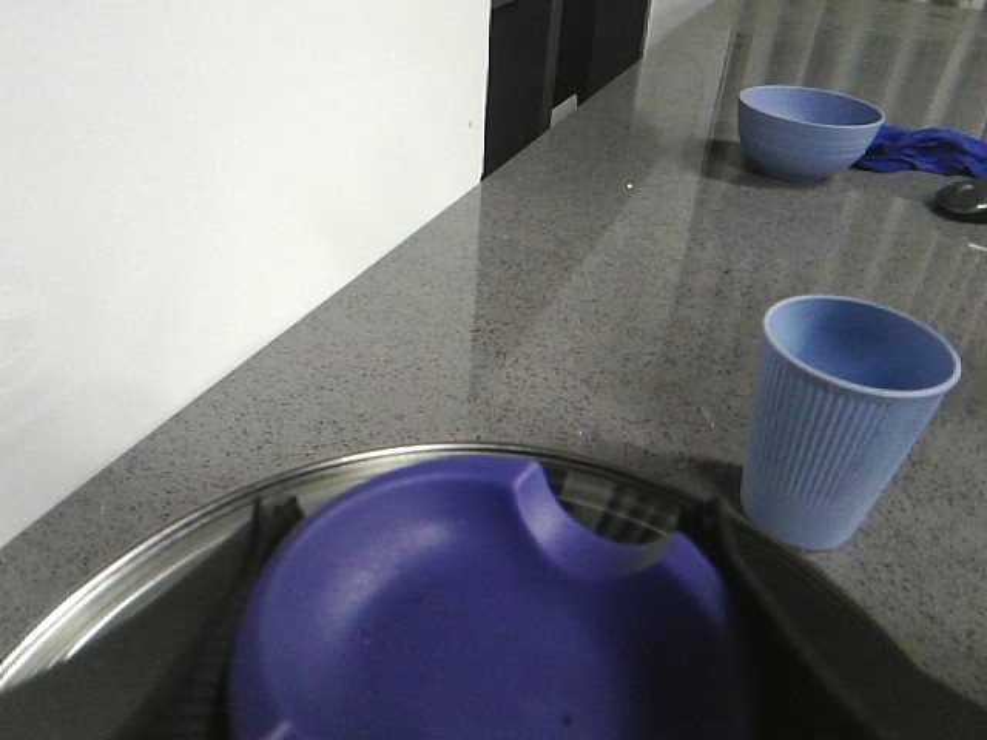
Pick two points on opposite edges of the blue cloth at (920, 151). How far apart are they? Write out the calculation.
True size ≈ 4.9 cm
Endpoints: (920, 170), (922, 130)
Apparent size = √((922 - 920)² + (170 - 130)²) = 40 px
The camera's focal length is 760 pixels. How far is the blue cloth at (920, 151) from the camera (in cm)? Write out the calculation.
Distance from the camera = focal length · true size / apparent size = 760 · 4.9 / 40 = 93.1 cm
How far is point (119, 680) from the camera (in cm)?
8.3
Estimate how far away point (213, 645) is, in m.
0.094
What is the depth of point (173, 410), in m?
0.429
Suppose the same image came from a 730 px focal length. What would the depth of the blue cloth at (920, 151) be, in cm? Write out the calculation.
Distance from the camera = focal length · true size / apparent size = 730 · 4.9 / 40 = 89.4 cm
